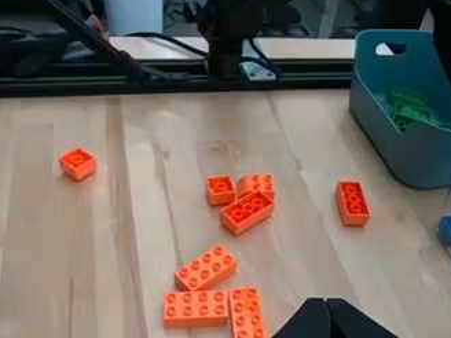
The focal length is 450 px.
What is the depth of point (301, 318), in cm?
9.2
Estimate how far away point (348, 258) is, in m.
0.55
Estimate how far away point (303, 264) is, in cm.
53.6
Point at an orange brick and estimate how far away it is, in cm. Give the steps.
Location: (209, 268)
Endpoints: (180, 286), (232, 254)
Span in pixels = √((232 − 180)² + (286 − 254)²) = 61 px
Physical span ≈ 6.7 cm
Distance = focal length × physical span / span in pixels = 450 × 6.7 / 61 = 49.4 cm
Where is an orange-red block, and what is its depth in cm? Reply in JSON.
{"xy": [349, 194], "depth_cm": 60.0}
